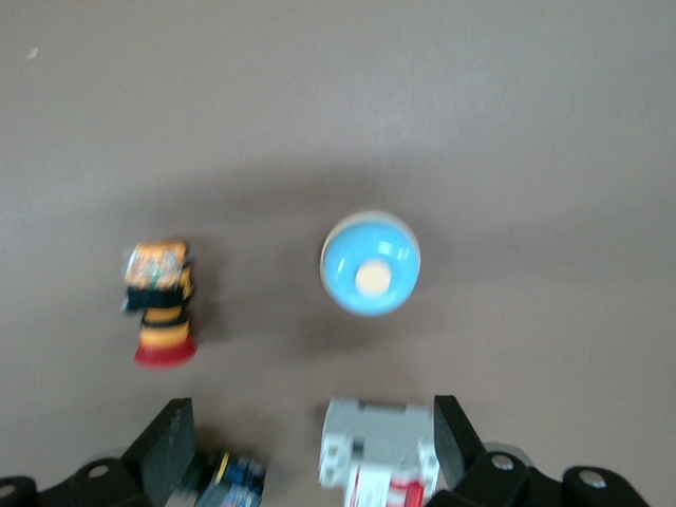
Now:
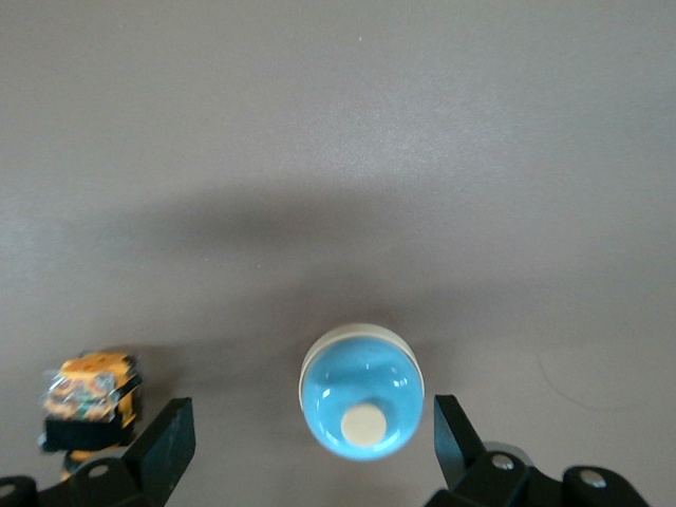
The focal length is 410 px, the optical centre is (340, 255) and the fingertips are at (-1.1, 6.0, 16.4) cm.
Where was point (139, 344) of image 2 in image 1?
[192, 233]
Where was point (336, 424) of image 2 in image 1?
[351, 281]
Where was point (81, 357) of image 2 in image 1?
[149, 242]
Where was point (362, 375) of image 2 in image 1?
[371, 245]
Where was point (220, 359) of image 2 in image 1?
[256, 244]
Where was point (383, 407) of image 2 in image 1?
[388, 265]
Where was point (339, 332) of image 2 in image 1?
[352, 220]
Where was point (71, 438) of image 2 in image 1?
[146, 302]
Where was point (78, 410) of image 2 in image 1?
[150, 282]
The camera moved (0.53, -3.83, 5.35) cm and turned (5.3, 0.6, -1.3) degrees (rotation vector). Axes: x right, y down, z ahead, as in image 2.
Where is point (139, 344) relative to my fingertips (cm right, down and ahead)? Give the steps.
In image 1: (192, 233)
Lens distortion: small
Corrected for the turn = (192, 233) rotated by (-5.3, -0.6, 1.3) degrees = (187, 268)
Disparity in y = 268 - 344 = -76 px
Pixels from centre = 268 - 255 = 13 px
Depth = (focal length · move down - pixels from centre · move ahead) / disparity = (410 · (-3.83) - 13 · 5.35) / (-76) = (-1570.3 - 69.55) / (-76) = -1639.85 / (-76) = 21.6 cm
Right of the camera ≈ -10.7 cm
Down from the camera ≈ 4.8 cm
Offset = (right, down, depth) - fingertips = (-10.7, 4.8, 21.6) - (-1.1, 6.0, 16.4) = (-9.6, -1.2, 5.2) cm
Between the fingers? no
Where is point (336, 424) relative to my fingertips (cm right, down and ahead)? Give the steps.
In image 1: (351, 281)
Lens distortion: small
Corrected for the turn = (351, 281) rotated by (-5.3, -0.6, 1.3) degrees = (346, 320)
Disparity in y = 320 - 424 = -104 px
Pixels from centre = 320 - 255 = 65 px
Depth = (focal length · move down - pixels from centre · move ahead) / disparity = (410 · (-3.83) - 65 · 5.35) / (-104) = (-1570.3 - 347.75) / (-104) = -1918.05 / (-104) = 18.4 cm
Right of the camera = (x - centre x) · depth / focal length = (336 - 340) · 18.4 / 410 = -0.2 cm
Down from the camera = (y - centre y) · depth / focal length = (424 - 255) · 18.4 / 410 = 7.6 cm
Offset = (right, down, depth) - fingertips = (-0.2, 7.6, 18.4) - (-1.1, 6.0, 16.4) = (0.9, 1.6, 2.0) cm
Between the fingers? no
